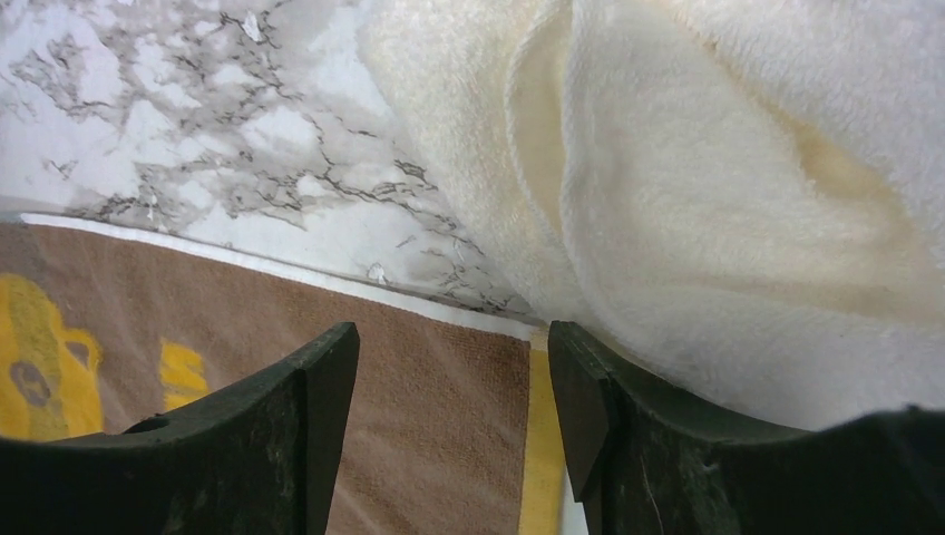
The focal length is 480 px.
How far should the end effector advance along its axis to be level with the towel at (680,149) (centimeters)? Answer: approx. 0.6 cm
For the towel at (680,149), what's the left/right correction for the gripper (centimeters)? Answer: 5.2 cm to the right
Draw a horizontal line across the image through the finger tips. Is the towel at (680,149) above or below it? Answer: above
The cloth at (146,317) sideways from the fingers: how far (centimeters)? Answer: 18.2 cm to the left
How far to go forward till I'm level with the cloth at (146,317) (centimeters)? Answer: approx. 7.6 cm
